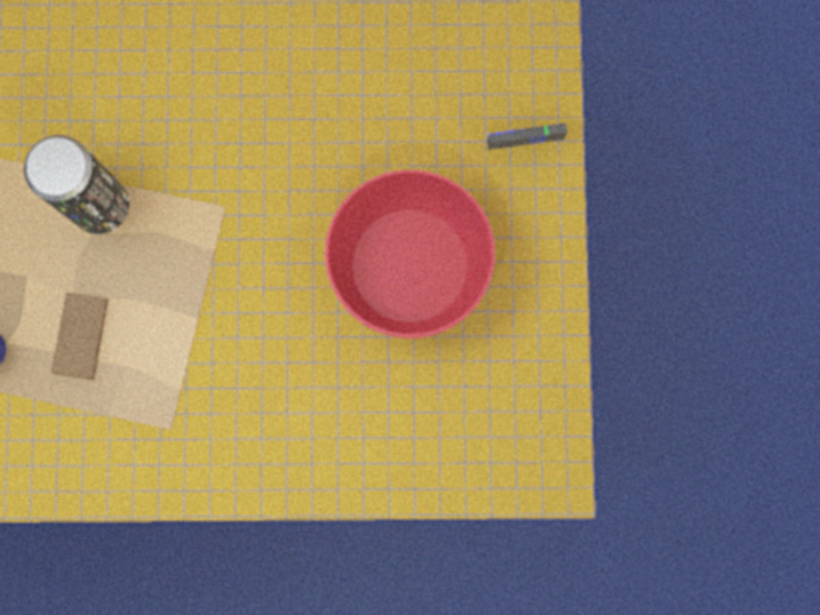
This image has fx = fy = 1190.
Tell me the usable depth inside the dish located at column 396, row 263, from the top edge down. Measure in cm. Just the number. 6
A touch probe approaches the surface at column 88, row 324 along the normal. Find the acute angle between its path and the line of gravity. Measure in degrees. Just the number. 0
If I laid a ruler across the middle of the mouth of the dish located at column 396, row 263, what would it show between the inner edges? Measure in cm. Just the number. 14
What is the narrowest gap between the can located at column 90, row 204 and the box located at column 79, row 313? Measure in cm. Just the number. 5
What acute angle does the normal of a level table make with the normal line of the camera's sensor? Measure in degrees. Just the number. 8
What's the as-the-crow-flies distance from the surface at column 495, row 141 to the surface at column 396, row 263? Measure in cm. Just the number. 14
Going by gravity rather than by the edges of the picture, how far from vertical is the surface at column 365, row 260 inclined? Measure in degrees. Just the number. 90
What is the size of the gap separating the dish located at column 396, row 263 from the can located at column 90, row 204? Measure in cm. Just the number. 18
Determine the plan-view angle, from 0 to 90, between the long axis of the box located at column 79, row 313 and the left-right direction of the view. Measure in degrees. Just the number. 82
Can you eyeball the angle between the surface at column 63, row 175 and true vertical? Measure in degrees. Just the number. 90
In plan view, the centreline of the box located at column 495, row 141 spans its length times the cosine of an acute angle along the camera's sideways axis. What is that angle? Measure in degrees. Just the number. 8
